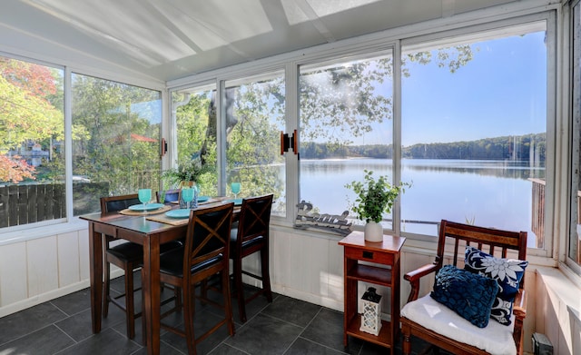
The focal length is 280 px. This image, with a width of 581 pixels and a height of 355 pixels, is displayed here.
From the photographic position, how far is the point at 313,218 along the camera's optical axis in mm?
2766

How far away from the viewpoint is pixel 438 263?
76.7 inches

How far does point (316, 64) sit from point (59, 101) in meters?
2.72

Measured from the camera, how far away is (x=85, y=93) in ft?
10.5

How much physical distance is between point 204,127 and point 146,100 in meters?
0.94

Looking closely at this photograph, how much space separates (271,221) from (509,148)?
2178 mm

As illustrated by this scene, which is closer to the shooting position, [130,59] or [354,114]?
[354,114]

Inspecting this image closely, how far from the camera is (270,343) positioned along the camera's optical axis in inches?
82.6

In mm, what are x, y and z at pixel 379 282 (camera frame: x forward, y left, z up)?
(1961, -626, -737)

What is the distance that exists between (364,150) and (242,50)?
1.56 metres

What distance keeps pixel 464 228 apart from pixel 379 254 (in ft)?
2.07

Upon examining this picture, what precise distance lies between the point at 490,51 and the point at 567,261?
60.1 inches

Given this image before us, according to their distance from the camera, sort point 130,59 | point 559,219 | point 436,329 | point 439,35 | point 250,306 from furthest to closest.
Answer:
point 130,59 > point 250,306 > point 439,35 > point 559,219 > point 436,329

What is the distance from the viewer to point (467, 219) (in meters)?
2.19

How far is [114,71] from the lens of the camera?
3385mm

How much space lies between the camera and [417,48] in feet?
7.74

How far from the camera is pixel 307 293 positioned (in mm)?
2734

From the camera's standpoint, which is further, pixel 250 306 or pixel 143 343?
pixel 250 306

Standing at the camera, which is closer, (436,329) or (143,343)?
(436,329)

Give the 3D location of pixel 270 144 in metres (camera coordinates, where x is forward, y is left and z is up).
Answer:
(3.09, 0.23, 0.36)

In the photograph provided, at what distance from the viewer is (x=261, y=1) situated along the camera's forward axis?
1.94 meters

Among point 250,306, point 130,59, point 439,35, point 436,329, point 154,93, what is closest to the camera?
point 436,329

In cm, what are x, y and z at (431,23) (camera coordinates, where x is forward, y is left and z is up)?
(221, -111, 122)
